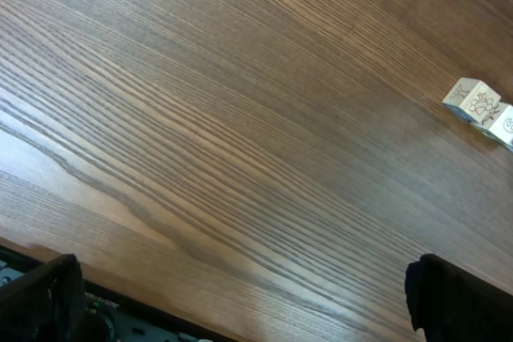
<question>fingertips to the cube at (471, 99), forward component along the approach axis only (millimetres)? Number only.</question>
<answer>240</answer>
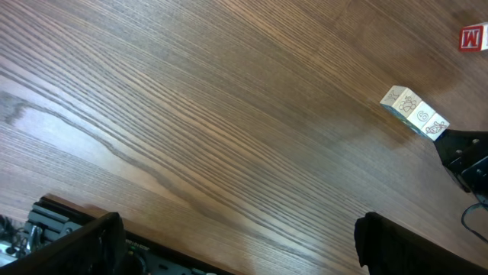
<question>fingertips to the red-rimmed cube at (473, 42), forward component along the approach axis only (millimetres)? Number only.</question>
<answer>267</answer>
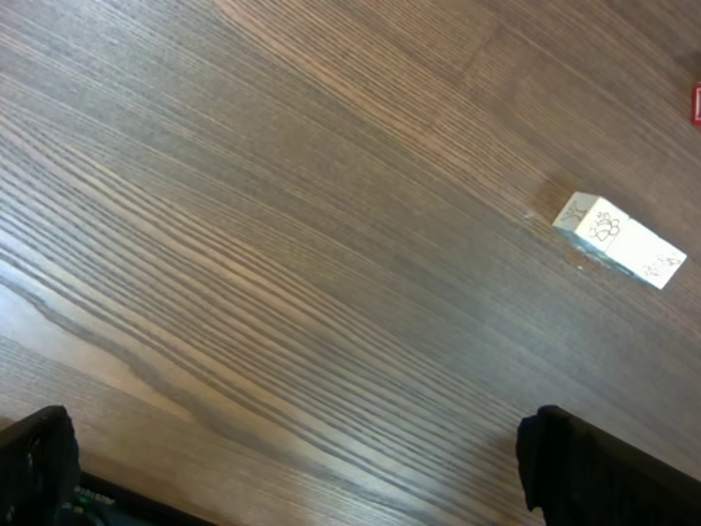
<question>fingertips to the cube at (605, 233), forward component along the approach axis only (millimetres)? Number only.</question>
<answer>240</answer>
